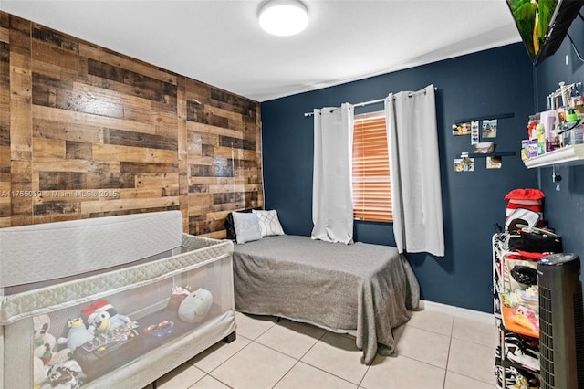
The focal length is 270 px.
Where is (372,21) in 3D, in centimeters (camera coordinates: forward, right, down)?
(205, 61, -131)

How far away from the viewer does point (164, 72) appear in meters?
2.82

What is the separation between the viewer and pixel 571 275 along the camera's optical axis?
3.20ft

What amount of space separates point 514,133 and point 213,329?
307 cm

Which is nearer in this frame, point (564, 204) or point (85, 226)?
point (564, 204)

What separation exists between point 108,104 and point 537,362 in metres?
3.44

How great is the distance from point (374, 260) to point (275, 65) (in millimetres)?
2170

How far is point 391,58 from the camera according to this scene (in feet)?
8.76

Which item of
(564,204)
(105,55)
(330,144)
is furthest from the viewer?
(330,144)

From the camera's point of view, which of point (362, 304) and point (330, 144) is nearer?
point (362, 304)

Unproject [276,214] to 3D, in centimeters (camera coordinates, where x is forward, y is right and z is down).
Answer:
(387, -22, 28)

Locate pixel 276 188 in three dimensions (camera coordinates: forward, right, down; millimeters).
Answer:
(3928, -219, -86)

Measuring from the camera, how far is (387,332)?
211 centimetres

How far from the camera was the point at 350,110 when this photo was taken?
10.4 feet

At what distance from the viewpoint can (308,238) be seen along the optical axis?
136 inches

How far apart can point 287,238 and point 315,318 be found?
1.23m

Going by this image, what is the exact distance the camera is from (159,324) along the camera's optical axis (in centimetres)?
187

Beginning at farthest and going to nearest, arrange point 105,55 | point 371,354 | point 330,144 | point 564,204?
point 330,144
point 105,55
point 371,354
point 564,204

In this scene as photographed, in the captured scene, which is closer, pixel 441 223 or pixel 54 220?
pixel 54 220

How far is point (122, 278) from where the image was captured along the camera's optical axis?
1.62m

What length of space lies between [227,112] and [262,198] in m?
1.31

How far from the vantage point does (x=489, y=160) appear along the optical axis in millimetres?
2508

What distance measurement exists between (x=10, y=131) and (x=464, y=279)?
3.96m
